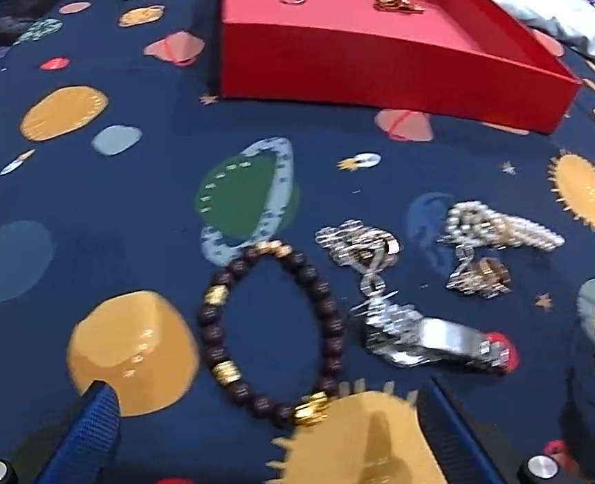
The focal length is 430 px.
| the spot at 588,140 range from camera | 0.287 m. |
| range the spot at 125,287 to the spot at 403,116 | 0.186 m. |
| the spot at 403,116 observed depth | 0.247 m. |
